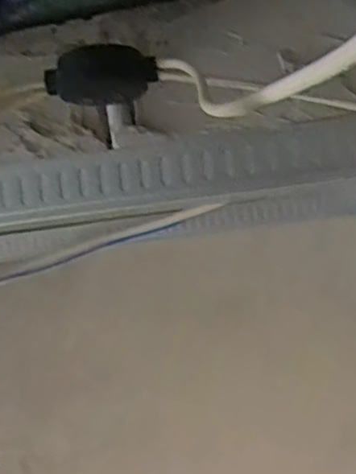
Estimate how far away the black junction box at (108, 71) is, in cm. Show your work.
Edge pixels: (44, 74), (158, 74)
Physical size ≈ 10.5 cm
Apparent size = 158 − 44 = 114 px
Focal length ≈ 610 px
Distance = focal length × physical size ÷ apparent size = 610 × 10.5 ÷ 114 = 56.2 cm
